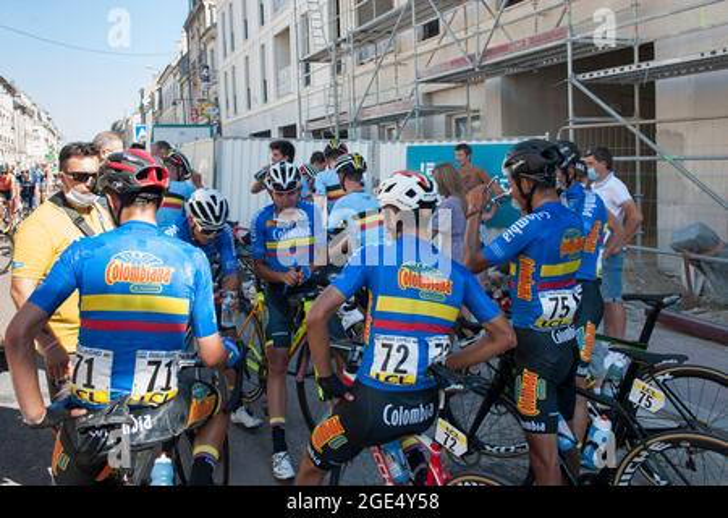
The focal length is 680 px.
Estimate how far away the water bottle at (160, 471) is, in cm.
255.3
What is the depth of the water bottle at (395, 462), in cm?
290.8
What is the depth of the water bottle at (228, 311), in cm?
518.4
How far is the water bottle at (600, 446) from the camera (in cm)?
340.8
